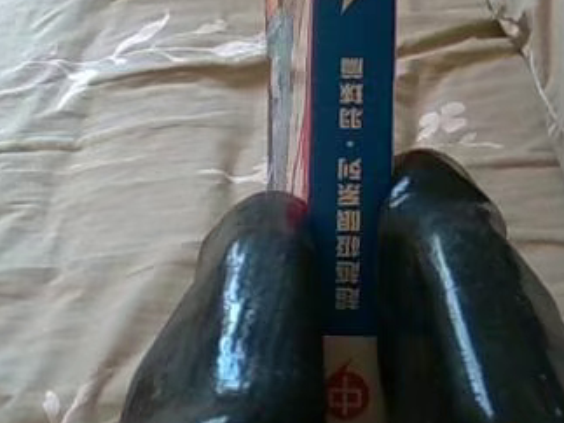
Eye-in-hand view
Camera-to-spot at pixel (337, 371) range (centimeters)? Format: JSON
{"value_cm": 8}
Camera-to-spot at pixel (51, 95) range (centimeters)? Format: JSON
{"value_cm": 63}
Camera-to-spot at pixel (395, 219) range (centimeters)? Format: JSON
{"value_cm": 8}
